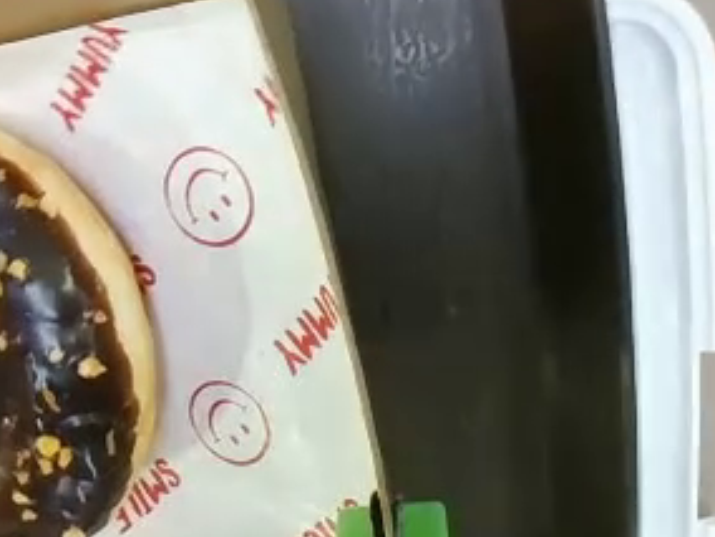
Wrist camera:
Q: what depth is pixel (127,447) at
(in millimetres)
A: Approx. 153 mm.
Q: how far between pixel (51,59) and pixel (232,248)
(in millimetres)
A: Approx. 50 mm.
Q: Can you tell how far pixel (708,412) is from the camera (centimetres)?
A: Approx. 45.3 cm.
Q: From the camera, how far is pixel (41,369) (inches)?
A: Approx. 5.7 in.
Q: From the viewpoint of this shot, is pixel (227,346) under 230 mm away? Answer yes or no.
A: Yes.
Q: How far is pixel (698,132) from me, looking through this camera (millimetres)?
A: Approx. 390 mm.
